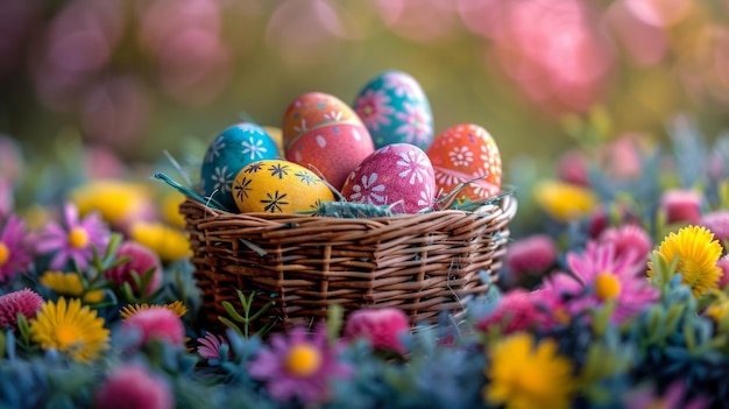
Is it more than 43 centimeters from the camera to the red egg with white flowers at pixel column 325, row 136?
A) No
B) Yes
B
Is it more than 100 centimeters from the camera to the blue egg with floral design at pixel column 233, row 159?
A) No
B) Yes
A
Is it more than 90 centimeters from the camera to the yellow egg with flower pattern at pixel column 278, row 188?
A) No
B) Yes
A
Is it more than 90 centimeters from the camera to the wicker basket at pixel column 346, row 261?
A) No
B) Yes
A
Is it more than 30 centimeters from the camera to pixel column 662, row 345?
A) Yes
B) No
A
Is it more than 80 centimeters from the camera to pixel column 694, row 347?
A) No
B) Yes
A
